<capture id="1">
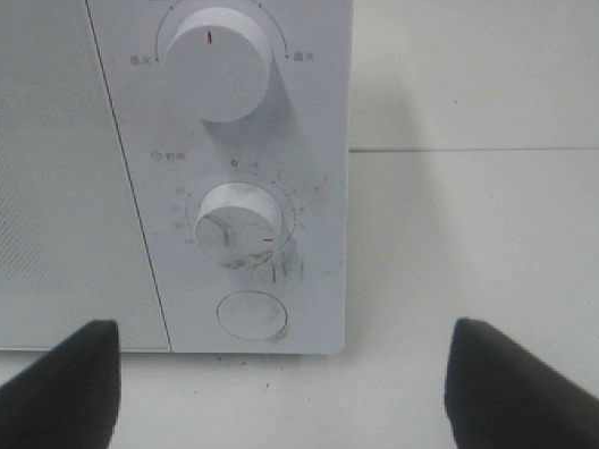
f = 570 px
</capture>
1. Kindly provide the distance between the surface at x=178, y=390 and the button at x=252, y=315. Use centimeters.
It's about 6.3 centimeters.
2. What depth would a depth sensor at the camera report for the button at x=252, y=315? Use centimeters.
Close to 28.8 centimeters.
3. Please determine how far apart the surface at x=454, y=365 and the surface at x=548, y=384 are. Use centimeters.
Straight line: 2.8 centimeters.
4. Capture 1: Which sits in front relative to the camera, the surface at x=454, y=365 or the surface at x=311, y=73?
The surface at x=454, y=365 is nearer the lens.
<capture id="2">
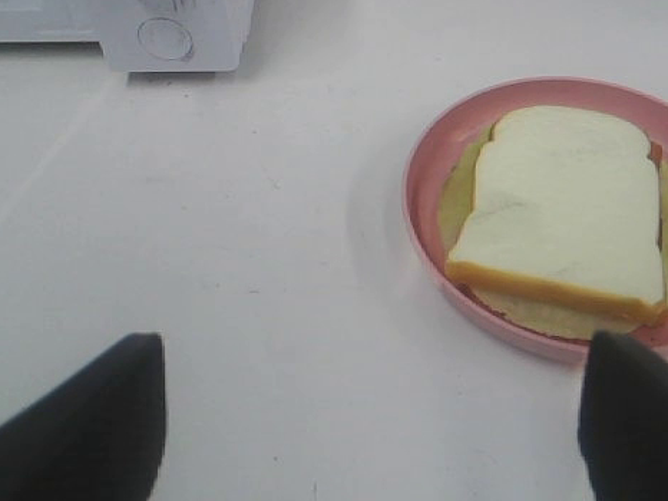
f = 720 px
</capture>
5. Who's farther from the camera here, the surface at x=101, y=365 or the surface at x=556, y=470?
My answer is the surface at x=556, y=470.
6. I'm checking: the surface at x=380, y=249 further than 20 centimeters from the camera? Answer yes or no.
Yes.
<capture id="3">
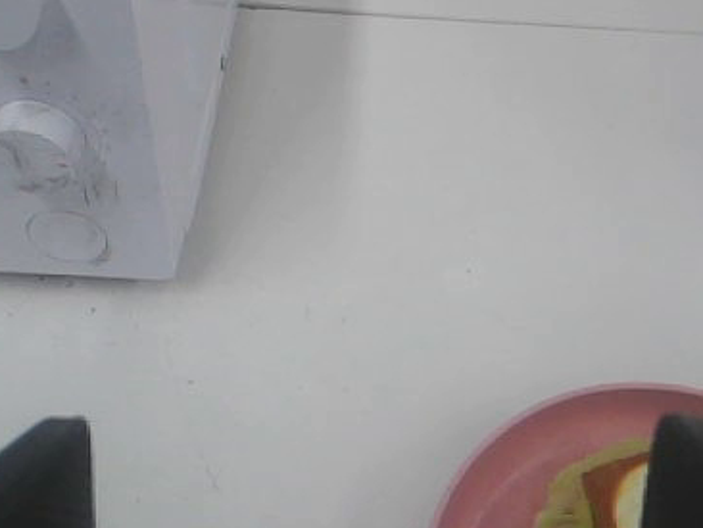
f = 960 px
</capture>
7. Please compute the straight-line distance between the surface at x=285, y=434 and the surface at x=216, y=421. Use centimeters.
Looks like 3.2 centimeters.
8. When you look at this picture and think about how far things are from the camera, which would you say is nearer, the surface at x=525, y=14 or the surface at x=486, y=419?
That's the surface at x=486, y=419.
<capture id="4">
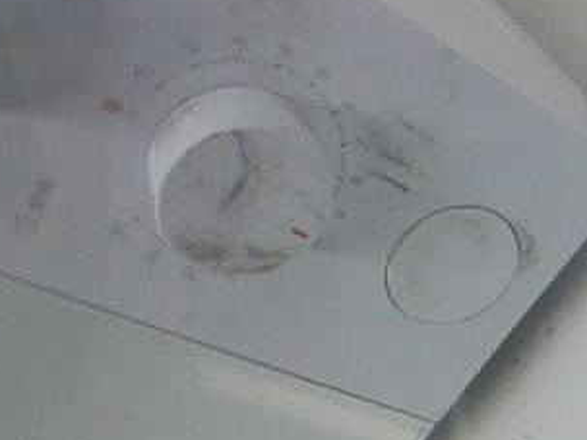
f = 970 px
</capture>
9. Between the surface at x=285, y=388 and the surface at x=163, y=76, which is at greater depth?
The surface at x=285, y=388 is the farther one.
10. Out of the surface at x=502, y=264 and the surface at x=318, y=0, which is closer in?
The surface at x=318, y=0 is nearer the lens.
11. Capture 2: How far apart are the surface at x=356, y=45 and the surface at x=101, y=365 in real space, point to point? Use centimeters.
About 48.6 centimeters apart.
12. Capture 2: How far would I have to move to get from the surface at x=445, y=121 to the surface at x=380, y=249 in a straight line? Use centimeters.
Around 9.5 centimeters.
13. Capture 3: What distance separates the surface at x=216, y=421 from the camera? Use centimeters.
Roughly 43.6 centimeters.
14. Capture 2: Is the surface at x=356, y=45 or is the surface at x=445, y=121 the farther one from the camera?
Looks like the surface at x=356, y=45.
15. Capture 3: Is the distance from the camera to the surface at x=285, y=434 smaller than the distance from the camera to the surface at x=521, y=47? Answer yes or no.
Yes.
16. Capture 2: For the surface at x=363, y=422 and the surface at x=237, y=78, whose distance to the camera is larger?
I'd go with the surface at x=237, y=78.
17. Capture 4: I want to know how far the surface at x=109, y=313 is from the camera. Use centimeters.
Looks like 23.1 centimeters.
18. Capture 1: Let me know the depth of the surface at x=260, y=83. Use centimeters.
I'd say 19.8 centimeters.
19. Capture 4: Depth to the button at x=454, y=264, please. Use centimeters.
Its depth is about 24.1 centimeters.
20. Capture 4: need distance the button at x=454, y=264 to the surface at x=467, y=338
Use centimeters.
approx 2.6 centimeters
